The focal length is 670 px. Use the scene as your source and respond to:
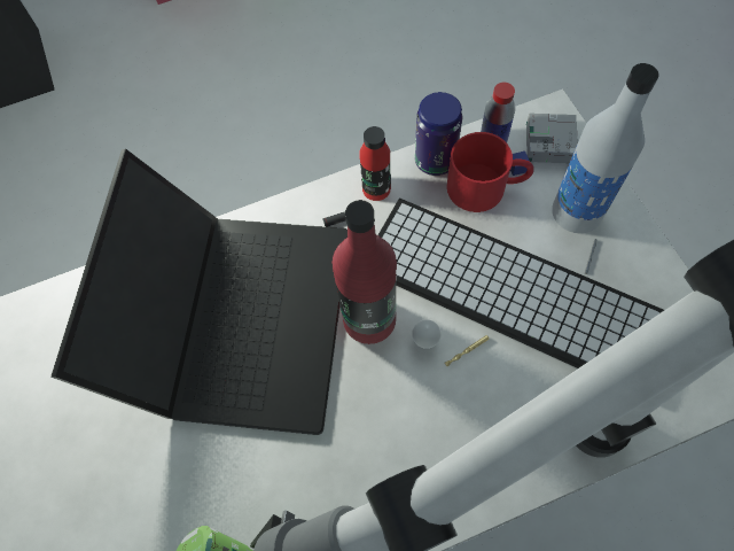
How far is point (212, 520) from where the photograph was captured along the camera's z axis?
84.8 centimetres

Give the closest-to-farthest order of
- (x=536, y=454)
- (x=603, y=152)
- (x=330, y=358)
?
1. (x=536, y=454)
2. (x=603, y=152)
3. (x=330, y=358)

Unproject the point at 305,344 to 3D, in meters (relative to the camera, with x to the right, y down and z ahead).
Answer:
(-0.086, 0.097, 0.930)

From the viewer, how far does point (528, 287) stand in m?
0.95

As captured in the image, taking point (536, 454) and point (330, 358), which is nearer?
point (536, 454)

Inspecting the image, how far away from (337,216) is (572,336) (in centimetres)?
38.2

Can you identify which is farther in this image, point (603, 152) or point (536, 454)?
point (603, 152)

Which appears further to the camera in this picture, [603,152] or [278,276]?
[278,276]

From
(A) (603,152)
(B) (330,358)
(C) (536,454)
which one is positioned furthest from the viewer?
(B) (330,358)

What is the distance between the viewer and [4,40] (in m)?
1.88

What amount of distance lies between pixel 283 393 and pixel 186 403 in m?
0.13

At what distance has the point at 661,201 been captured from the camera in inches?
72.66

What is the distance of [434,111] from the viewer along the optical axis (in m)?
0.95

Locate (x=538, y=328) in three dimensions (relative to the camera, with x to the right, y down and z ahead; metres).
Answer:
(0.236, 0.074, 0.922)

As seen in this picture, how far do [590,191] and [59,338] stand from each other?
0.78 m

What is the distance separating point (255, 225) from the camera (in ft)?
3.33

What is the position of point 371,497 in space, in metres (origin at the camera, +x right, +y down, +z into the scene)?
(0.003, 0.188, 0.566)

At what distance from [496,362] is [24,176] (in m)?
1.63

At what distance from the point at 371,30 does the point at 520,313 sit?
1.49 metres

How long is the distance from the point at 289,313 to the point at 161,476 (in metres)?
0.28

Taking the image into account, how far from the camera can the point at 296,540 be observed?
617mm

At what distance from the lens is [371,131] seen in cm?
92.5

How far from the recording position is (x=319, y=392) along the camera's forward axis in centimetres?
90.1
